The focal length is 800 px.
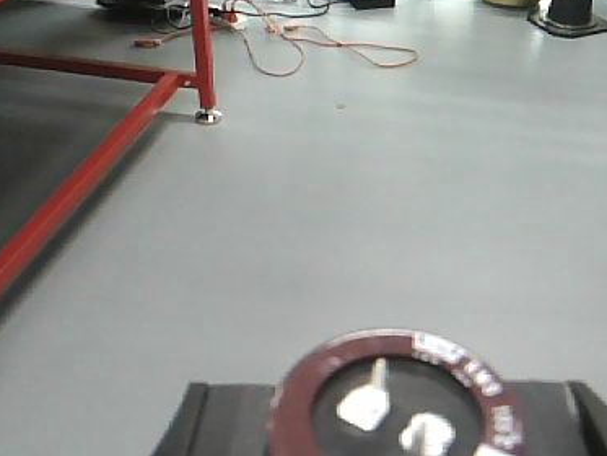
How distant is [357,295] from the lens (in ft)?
5.747

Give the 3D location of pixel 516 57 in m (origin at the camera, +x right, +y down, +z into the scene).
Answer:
(0.737, -0.591, 2.736)

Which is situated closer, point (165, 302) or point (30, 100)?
point (165, 302)

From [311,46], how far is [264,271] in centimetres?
123.0

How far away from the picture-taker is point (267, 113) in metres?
2.423

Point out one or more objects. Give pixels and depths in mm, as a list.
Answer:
- dark brown cylinder (396, 445): 93 mm

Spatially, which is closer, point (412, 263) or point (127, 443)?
point (127, 443)

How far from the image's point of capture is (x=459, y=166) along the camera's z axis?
7.119 ft

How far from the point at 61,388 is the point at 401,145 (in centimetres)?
113.5

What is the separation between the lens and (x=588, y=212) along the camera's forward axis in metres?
1.987

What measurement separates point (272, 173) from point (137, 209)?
1.175ft

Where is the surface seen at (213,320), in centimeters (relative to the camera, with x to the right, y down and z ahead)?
(-18.4, 19.1, 170.2)

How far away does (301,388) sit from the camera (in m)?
0.099

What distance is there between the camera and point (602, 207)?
200.6 cm

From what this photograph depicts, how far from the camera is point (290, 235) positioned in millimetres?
1933

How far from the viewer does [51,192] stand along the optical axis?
208.6 cm

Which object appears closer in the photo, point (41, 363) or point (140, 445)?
point (140, 445)

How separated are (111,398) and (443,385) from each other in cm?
151.7
